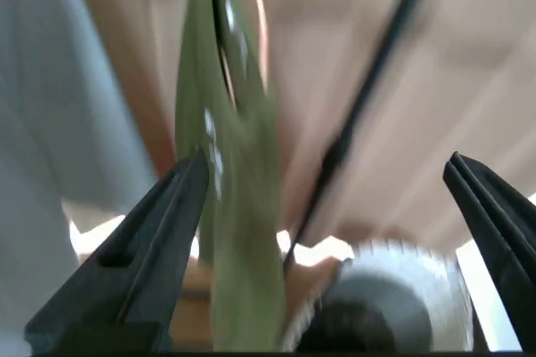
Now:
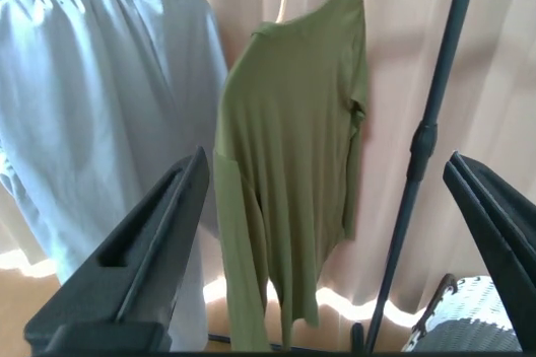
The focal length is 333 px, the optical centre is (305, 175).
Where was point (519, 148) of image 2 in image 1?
[427, 124]
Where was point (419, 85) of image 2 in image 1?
[342, 53]
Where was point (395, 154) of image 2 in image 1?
[308, 120]
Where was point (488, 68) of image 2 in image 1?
[415, 44]
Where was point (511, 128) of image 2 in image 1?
[424, 105]
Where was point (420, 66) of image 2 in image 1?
[346, 33]
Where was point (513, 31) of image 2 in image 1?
[446, 10]
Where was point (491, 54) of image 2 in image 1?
[421, 29]
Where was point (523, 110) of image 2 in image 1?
[438, 90]
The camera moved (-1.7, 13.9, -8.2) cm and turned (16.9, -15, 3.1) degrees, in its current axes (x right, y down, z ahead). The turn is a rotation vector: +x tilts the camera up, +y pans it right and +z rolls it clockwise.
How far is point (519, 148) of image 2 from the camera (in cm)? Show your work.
Same point in image 1: (427, 124)
Lens distortion: small
With the camera's turn undone = (427, 124) rotated by (-16.9, 15, -3.1) degrees = (538, 213)
Disparity in y = 213 − 148 = 65 px
Pixels from centre = 213 − 175 = 38 px
Depth = (focal length × move down − pixels from centre × move ahead) ÷ disparity = (333 × 13.9 − 38 × (-8.2)) ÷ 65 = (4628.7 − (-311.6)) ÷ 65 = 4940.3 ÷ 65 = 76.0 cm
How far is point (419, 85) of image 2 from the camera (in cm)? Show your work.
Same point in image 1: (342, 53)
Lens distortion: small
With the camera's turn undone = (342, 53) rotated by (-16.9, 15, -3.1) degrees = (426, 148)
Disparity in y = 148 − 85 = 63 px
Pixels from centre = 148 − 175 = -27 px
Depth = (focal length × move down − pixels from centre × move ahead) ÷ disparity = (333 × 13.9 − (-27) × (-8.2)) ÷ 63 = (4628.7 − 221.4) ÷ 63 = 4407.3 ÷ 63 = 70.0 cm
